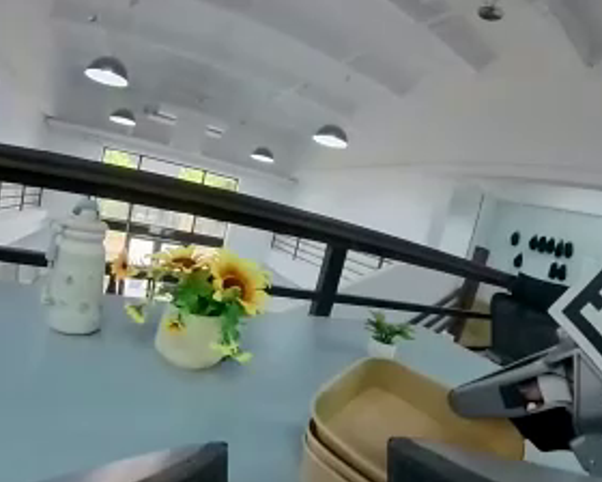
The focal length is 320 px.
Depth check: which is nearer the camera, the spot at pixel (426, 433) or the spot at pixel (239, 171)?
The spot at pixel (426, 433).
Depth check: which is nearer the camera, the spot at pixel (396, 388) or the spot at pixel (476, 112)?
The spot at pixel (396, 388).
Depth check: which is nearer the camera, the spot at pixel (155, 328) or the spot at pixel (74, 332)?
The spot at pixel (74, 332).
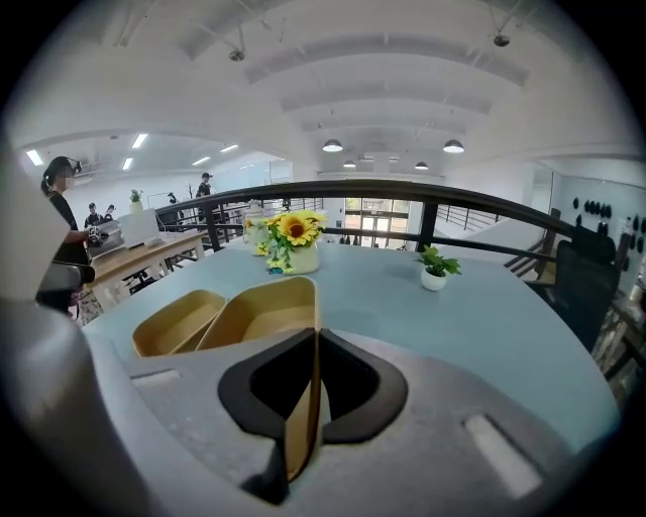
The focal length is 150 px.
Depth check: which is nearer the camera, the spot at pixel (431, 173) or the spot at pixel (418, 139)?
The spot at pixel (418, 139).
Depth check: which is nearer the camera, the spot at pixel (367, 147) or the spot at pixel (369, 270)?
The spot at pixel (369, 270).
Depth check: which is nearer the camera, the spot at pixel (308, 128) or the spot at pixel (283, 164)?
The spot at pixel (308, 128).
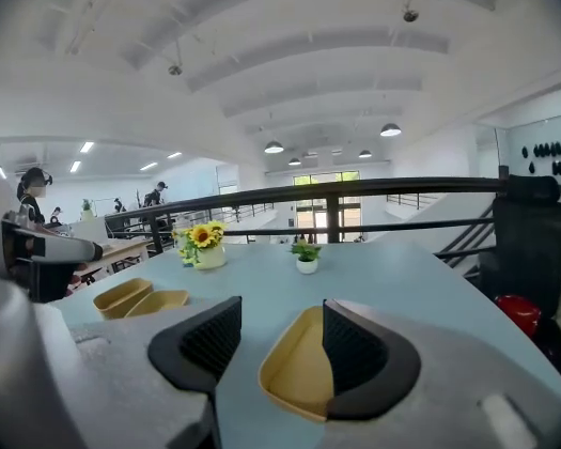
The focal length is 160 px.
Depth check: which is nearer the camera, the spot at pixel (286, 137) or the spot at pixel (240, 119)?
The spot at pixel (240, 119).
Depth check: which is nearer the camera, the spot at pixel (212, 358) or the spot at pixel (290, 311)?
The spot at pixel (212, 358).
Depth check: which is nearer the camera, the spot at pixel (346, 93) or the spot at pixel (189, 314)?
The spot at pixel (189, 314).
